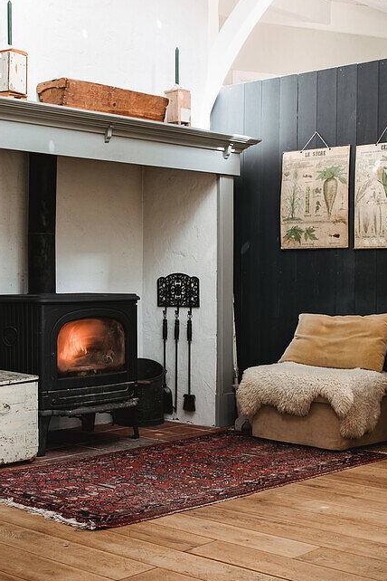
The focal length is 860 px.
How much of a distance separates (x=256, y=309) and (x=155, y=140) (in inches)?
56.7

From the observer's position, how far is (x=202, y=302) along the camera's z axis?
5665mm

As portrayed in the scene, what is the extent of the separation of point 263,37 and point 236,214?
3174 millimetres

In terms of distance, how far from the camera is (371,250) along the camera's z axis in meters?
5.36

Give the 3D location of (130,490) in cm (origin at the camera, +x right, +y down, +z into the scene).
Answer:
(-29, 93, 396)

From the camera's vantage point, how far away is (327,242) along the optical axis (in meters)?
5.52

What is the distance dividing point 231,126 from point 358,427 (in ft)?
7.70

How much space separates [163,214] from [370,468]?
2273 millimetres

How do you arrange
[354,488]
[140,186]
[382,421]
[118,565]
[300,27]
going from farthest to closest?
1. [300,27]
2. [140,186]
3. [382,421]
4. [354,488]
5. [118,565]

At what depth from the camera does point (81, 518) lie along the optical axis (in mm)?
3516

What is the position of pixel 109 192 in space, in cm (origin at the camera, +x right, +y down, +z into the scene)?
(-56, -66, 579)

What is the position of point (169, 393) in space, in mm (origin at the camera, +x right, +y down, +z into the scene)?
(-163, 696, 5842)

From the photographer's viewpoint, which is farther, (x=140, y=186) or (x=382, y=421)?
(x=140, y=186)

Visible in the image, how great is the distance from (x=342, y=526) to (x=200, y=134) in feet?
8.96

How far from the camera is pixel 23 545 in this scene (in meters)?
3.17

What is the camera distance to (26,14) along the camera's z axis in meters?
4.67

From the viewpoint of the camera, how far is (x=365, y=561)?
3.03 meters

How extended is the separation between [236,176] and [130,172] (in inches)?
29.4

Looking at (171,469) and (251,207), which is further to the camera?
(251,207)

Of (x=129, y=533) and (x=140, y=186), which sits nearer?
(x=129, y=533)

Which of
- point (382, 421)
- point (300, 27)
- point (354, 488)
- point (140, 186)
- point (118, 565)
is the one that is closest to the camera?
point (118, 565)

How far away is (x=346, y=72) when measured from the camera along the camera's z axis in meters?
5.46

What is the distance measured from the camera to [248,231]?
597 cm
